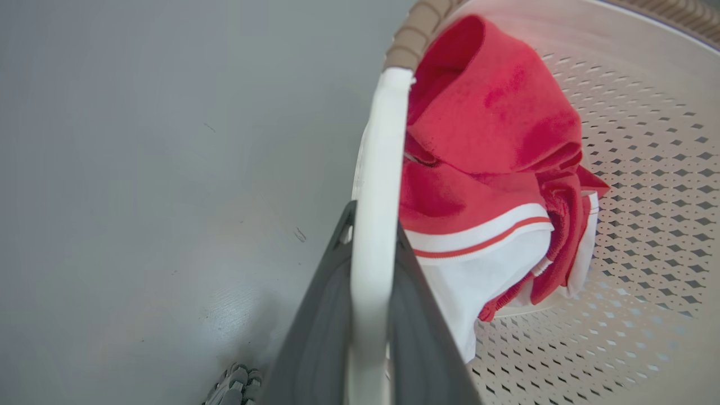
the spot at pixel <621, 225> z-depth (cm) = 23.6
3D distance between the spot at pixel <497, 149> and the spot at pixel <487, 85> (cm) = 3.3
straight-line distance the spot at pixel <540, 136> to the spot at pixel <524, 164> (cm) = 1.6
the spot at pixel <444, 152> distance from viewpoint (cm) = 13.1
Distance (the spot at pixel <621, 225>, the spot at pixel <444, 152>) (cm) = 22.6
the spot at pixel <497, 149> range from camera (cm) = 14.1
